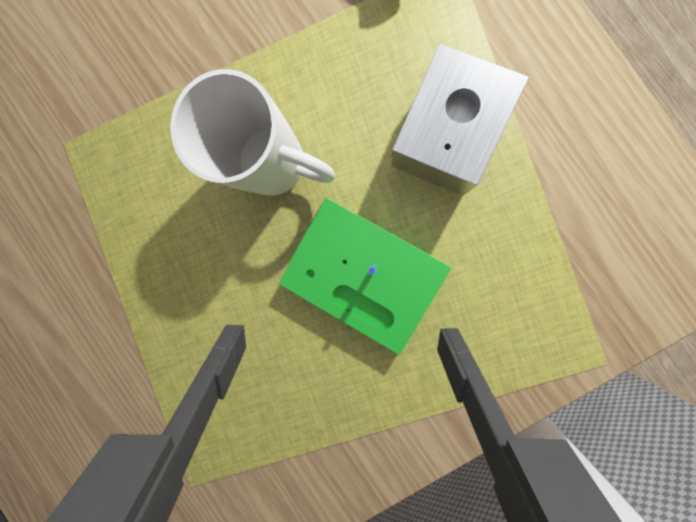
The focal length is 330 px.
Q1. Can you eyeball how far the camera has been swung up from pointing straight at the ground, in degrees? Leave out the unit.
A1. 7

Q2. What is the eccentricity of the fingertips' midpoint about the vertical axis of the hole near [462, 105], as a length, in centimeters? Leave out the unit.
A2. 17

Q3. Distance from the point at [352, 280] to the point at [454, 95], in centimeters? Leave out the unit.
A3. 17

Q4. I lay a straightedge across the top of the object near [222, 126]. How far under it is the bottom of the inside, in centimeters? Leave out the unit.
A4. 9

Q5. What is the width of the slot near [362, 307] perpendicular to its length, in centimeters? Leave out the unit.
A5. 2

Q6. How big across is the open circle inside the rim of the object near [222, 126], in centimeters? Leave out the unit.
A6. 7

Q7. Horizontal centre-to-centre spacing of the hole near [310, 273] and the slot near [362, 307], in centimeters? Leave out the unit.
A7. 6

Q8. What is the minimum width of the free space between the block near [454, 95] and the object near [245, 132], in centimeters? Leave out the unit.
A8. 5

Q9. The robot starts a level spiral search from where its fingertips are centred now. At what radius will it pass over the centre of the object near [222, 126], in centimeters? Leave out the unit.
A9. 16

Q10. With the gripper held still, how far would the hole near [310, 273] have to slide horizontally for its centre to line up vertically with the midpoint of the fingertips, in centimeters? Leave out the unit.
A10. 5

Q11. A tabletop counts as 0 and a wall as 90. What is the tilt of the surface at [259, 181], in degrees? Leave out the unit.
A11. 87

